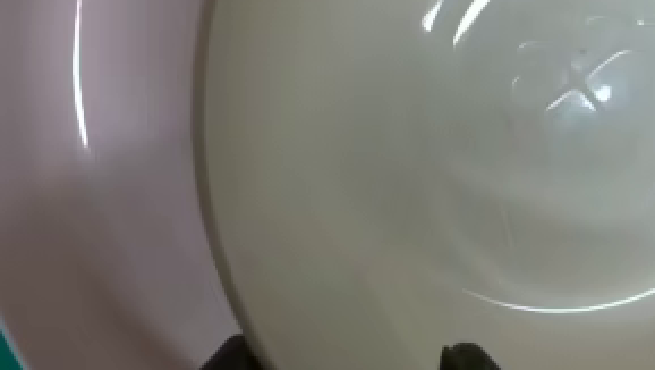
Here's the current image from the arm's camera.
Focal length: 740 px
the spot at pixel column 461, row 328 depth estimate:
5.5 in
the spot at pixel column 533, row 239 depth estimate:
5.5 in
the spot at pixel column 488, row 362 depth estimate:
3.5 in
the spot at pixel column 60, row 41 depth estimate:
4.9 in
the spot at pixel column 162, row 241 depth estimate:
5.4 in
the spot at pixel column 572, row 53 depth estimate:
5.1 in
